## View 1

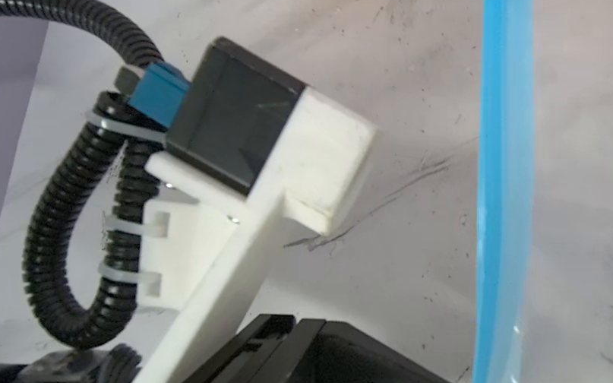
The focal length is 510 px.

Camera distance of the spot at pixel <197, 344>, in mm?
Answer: 140
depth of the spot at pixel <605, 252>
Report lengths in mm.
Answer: 183
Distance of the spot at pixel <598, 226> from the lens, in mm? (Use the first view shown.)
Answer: 186
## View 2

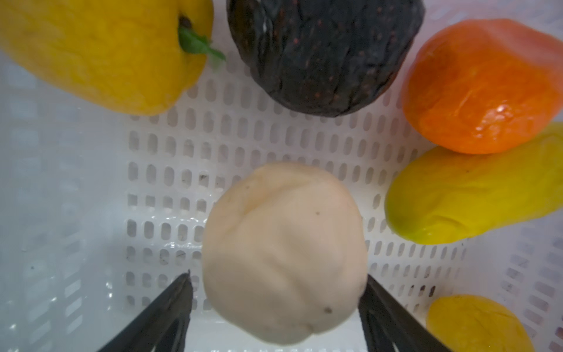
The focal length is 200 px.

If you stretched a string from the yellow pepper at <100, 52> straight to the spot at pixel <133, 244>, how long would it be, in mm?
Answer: 105
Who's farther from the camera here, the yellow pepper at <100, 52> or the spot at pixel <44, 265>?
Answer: spot at pixel <44, 265>
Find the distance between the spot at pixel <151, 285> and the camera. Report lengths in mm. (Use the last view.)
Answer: 128
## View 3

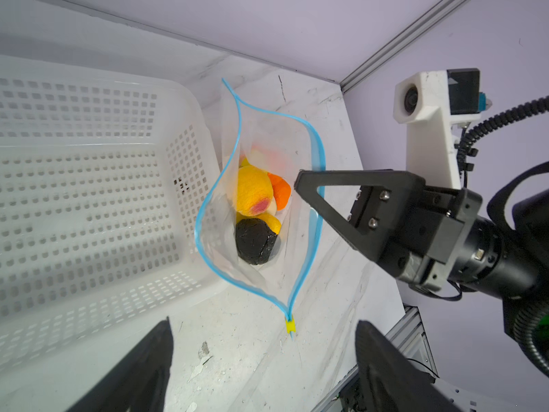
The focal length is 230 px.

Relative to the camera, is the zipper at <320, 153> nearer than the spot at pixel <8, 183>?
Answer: Yes.
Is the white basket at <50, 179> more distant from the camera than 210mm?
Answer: Yes.
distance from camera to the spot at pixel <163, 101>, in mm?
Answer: 315
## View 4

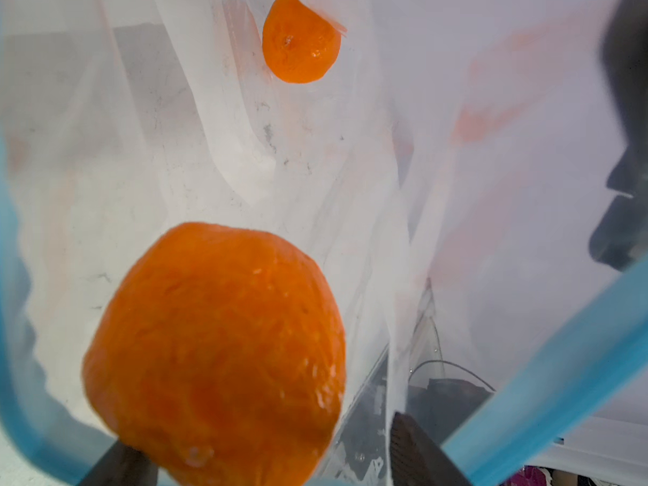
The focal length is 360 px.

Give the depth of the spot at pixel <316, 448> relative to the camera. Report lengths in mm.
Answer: 83
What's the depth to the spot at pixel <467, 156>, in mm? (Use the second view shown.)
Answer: 98
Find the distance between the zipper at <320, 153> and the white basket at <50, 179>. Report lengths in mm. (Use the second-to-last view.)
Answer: 337
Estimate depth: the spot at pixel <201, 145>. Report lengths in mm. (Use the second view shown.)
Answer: 114
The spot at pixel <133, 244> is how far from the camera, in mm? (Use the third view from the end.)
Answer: 120
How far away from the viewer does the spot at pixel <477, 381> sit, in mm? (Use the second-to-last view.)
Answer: 678
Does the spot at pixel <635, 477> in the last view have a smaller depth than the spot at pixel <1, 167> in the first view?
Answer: Yes.
